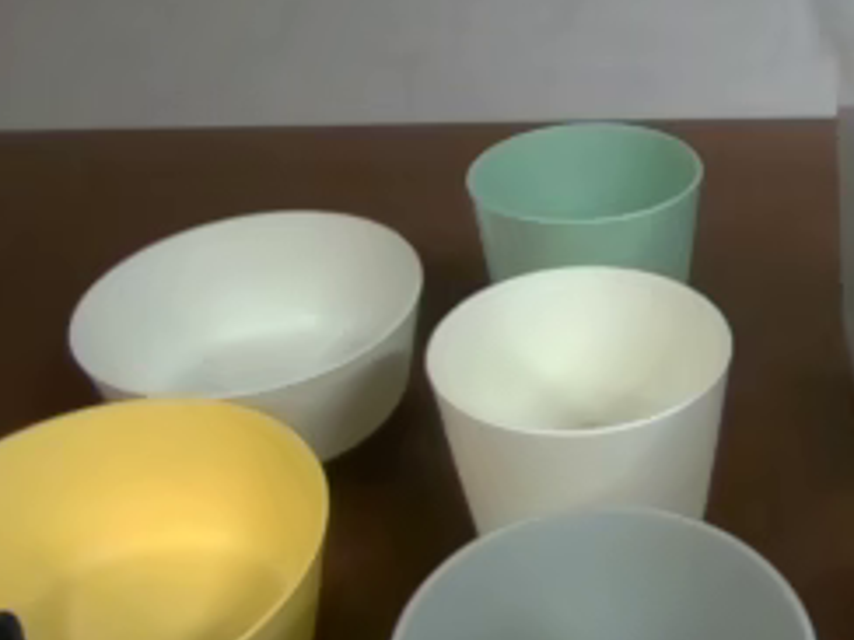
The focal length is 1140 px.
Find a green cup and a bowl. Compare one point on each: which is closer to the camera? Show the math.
Green cup: at (582, 190), depth ≈ 41.0 cm
Bowl: at (124, 526), depth ≈ 34.3 cm
Depths: 34.3 < 41.0
Closer: bowl
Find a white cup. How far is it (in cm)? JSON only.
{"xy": [575, 358], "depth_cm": 33.1}
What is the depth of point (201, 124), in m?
0.66
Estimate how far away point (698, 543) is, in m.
0.23
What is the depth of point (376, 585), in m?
0.34
